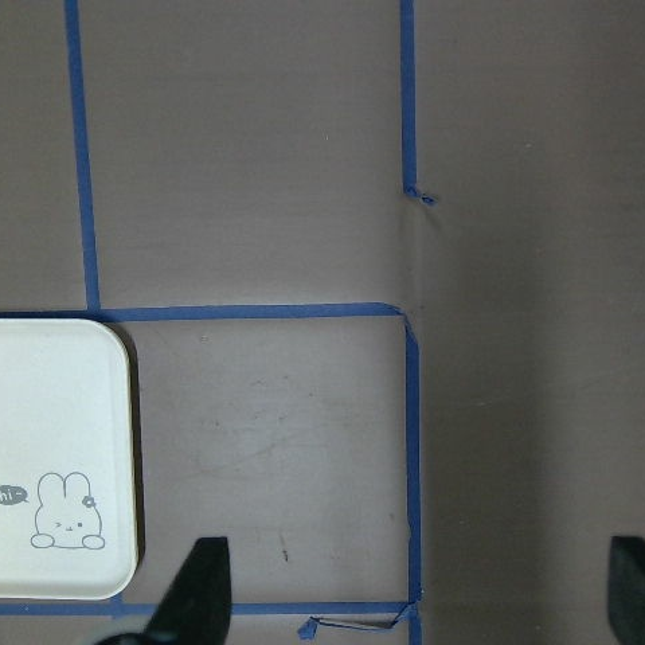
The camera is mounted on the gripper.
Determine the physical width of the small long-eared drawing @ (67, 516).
Looks like 0.048 metres.
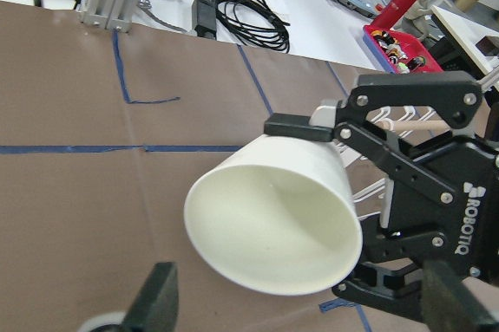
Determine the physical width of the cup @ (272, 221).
Looks like 0.099 metres.
